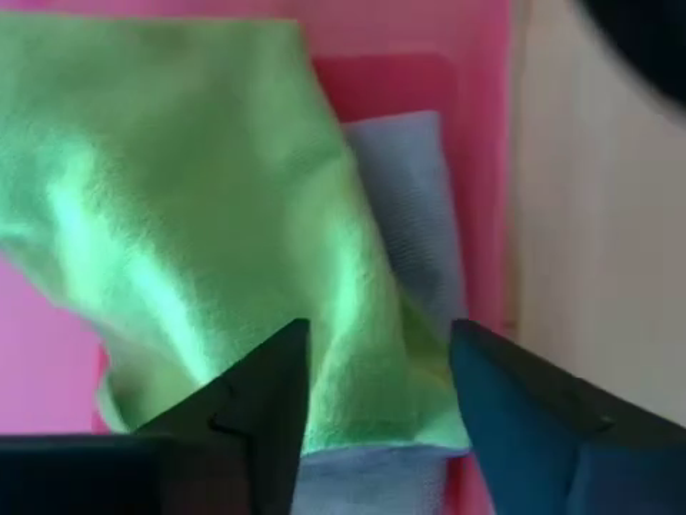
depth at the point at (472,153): 18.9 centimetres
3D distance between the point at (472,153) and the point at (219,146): 10.0 centimetres
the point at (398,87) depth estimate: 19.8 centimetres
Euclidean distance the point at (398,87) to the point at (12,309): 21.3 centimetres
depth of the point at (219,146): 15.9 centimetres
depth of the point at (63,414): 21.6 centimetres
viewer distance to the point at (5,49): 15.4 centimetres
